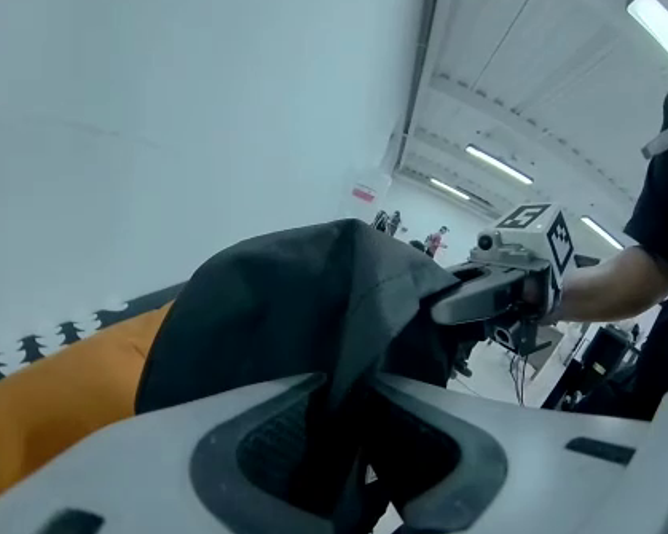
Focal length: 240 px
The point at [165, 96] and the point at [428, 86]: which of them is farther from the lens? Tell me briefly. The point at [428, 86], it's more distant.
Estimate the camera's range to the point at [172, 112]. In feet, please. Tell me briefly. The camera is 1.0 feet from the point at [172, 112].
the point at [297, 157] further than 1.4 feet from cam Yes.
Figure out whether the point at [440, 190] or the point at [439, 67] is nearer the camera. Tell me briefly. The point at [439, 67].
How much distance separates the camera from the point at [533, 172] in feet? Tell me briefly. 10.2 feet, roughly.
In the actual world, the point at [428, 86] is how far from the point at [439, 67] in feet? Tell me briefly. That's roughly 0.9 feet.
